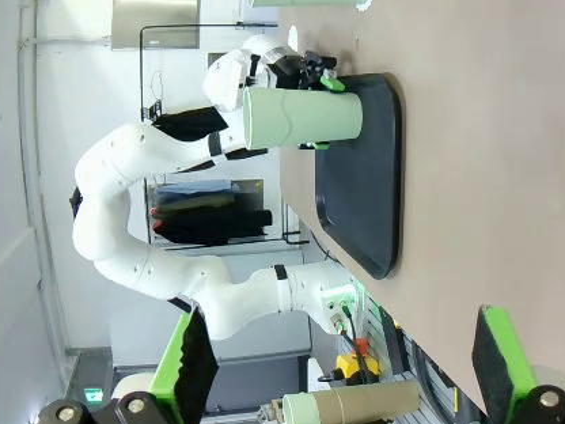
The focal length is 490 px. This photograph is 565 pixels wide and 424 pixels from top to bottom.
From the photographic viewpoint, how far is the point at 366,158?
2.175 feet

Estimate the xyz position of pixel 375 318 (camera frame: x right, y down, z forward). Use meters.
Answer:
(0.199, 0.234, 1.042)

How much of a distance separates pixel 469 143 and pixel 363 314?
2.417 ft

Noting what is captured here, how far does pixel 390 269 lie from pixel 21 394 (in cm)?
383.8

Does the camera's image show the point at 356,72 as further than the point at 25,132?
No

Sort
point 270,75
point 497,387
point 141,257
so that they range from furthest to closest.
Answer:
point 141,257
point 270,75
point 497,387

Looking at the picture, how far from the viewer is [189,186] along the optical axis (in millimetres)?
4463

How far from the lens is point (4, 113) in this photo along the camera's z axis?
3.429 meters

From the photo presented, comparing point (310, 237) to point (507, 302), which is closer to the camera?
point (507, 302)

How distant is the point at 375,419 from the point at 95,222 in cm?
69.1

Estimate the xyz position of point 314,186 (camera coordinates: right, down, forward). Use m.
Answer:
(0.062, -0.049, 0.957)

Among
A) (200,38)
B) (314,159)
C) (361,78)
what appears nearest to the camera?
(361,78)

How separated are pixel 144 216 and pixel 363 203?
406.2cm

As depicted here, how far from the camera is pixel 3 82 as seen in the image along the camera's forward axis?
3.354 metres

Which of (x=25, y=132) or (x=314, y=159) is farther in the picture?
(x=25, y=132)

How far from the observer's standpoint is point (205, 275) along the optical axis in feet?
3.638

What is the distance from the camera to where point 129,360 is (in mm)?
4770

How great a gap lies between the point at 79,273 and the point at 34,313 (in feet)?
2.164

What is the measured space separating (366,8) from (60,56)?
4.191 m

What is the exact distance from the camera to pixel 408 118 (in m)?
0.533

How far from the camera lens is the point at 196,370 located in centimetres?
12.7

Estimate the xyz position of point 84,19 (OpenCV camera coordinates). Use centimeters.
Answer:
(-183.6, -171.0, 401.1)

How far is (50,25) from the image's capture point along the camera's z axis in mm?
3958
